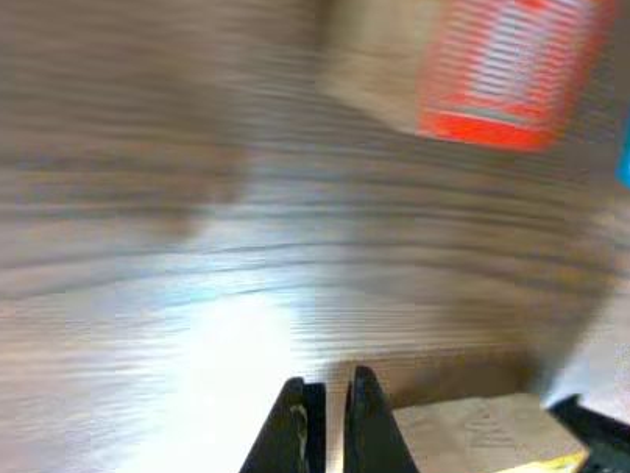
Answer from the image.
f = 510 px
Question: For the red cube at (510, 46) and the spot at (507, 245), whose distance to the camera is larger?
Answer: spot at (507, 245)

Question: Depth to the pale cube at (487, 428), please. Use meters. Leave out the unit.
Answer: 0.18

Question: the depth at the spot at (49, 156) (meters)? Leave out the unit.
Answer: 0.09

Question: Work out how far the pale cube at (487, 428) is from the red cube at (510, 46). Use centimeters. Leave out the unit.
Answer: 14

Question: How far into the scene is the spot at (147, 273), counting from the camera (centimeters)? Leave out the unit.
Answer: 10

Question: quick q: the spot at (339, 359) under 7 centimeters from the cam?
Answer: No

